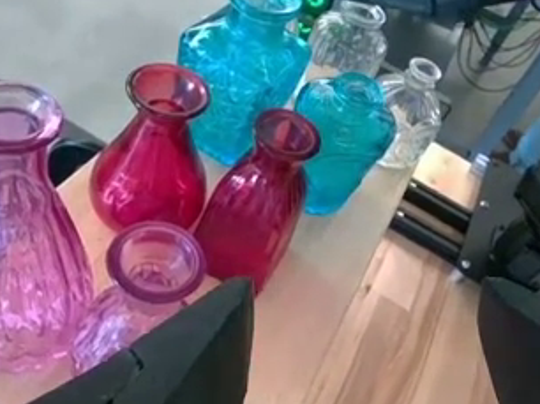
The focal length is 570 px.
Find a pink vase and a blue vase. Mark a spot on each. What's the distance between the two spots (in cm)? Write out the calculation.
Pink vase: at (15, 284), depth ~ 24.4 cm
Blue vase: at (239, 48), depth ~ 34.8 cm
Gap across the image ~ 15.3 cm
Depth gap = 34.8 - 24.4 = 10.4 cm
Straight-line distance = sqrt(gap across the image**2 + depth gap**2) = sqrt(15.3**2 + 10.4**2) = 18.5 cm
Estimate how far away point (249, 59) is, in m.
0.349
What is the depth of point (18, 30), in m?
1.910
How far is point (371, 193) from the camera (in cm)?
44.9
